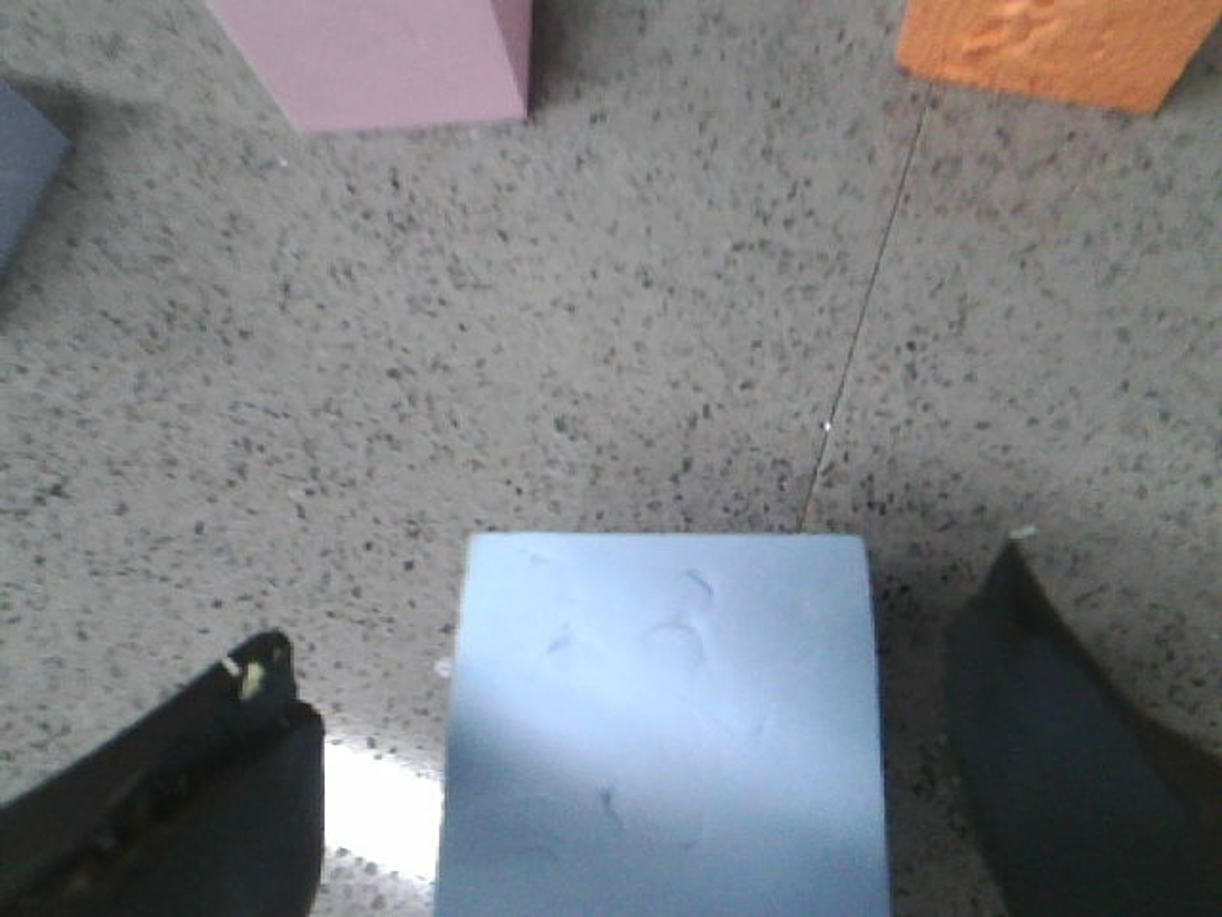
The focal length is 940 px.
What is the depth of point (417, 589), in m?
0.20
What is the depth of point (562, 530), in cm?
20.1
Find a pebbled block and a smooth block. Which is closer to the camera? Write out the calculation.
Pebbled block: pixel (1089, 52), depth ≈ 20.2 cm
Smooth block: pixel (663, 698), depth ≈ 13.2 cm
Compare the depths: 13.2 < 20.2
Closer to the camera: smooth block
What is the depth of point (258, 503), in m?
0.21
